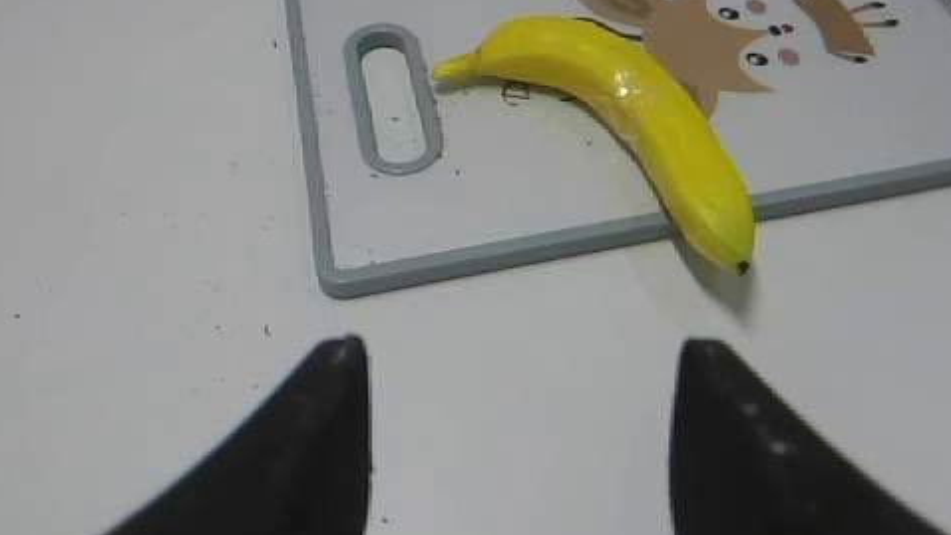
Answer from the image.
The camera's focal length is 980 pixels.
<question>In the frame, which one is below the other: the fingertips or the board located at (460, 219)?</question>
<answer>the fingertips</answer>
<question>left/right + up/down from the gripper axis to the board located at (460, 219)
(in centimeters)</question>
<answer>2.2 left / 11.6 down</answer>
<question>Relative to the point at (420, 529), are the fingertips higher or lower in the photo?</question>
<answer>higher</answer>
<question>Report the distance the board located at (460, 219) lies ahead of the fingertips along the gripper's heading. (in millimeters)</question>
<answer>307</answer>
